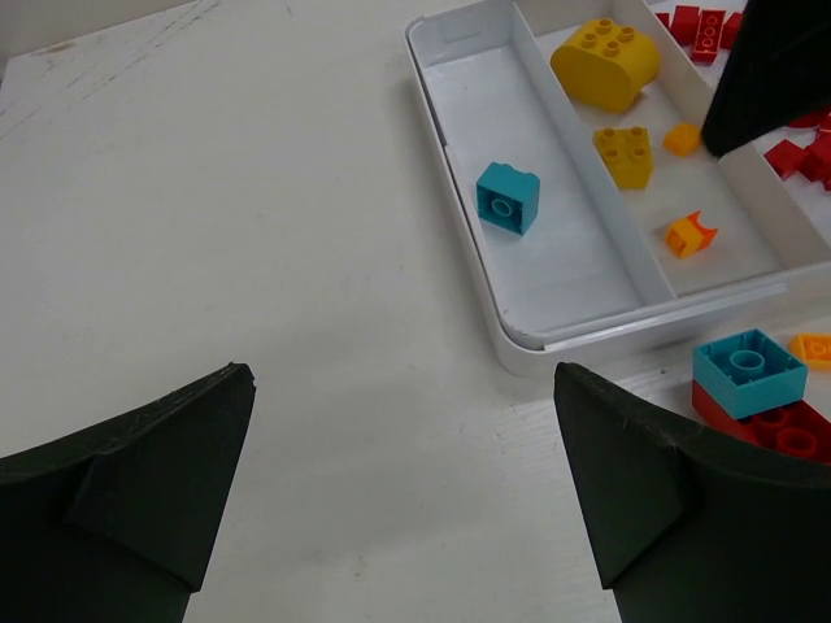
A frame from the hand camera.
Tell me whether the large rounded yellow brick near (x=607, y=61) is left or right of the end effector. right
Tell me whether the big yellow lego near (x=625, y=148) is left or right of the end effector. right
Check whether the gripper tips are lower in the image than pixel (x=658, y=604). no
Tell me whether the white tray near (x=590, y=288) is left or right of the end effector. right
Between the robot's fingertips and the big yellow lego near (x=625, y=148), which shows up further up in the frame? the big yellow lego near (x=625, y=148)
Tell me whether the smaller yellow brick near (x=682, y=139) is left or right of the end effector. right
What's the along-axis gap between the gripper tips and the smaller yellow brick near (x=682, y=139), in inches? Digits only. 7.8
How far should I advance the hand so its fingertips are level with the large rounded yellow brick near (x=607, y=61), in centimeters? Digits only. 23.9
